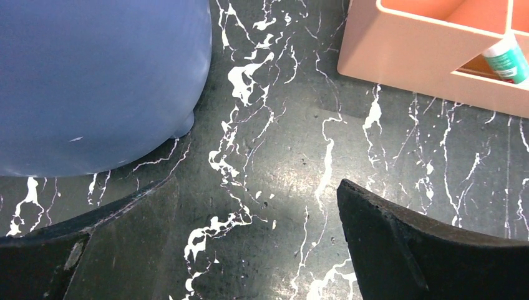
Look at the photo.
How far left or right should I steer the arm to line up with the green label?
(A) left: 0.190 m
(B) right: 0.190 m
B
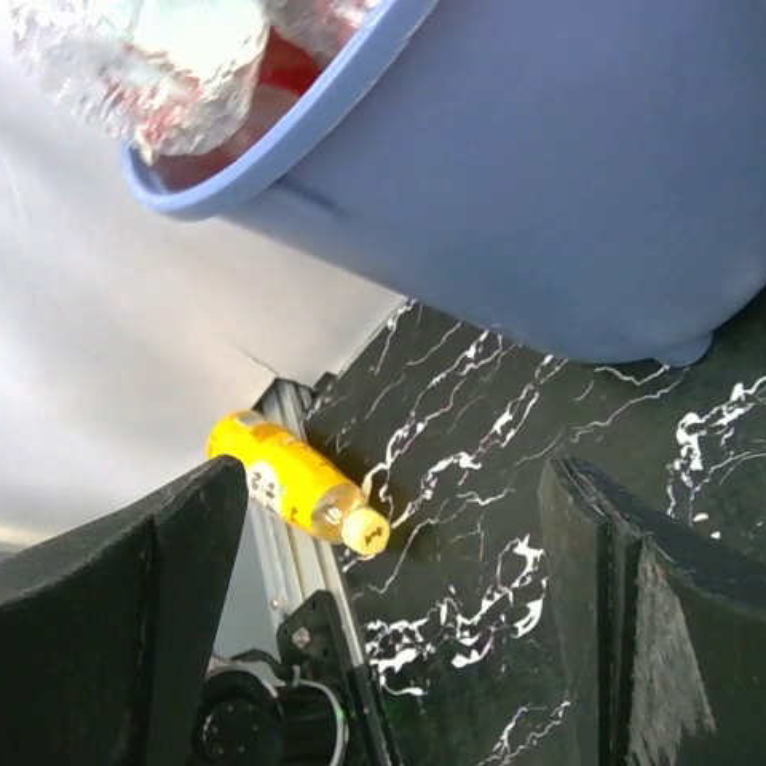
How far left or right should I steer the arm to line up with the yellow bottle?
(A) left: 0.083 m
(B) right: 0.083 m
A
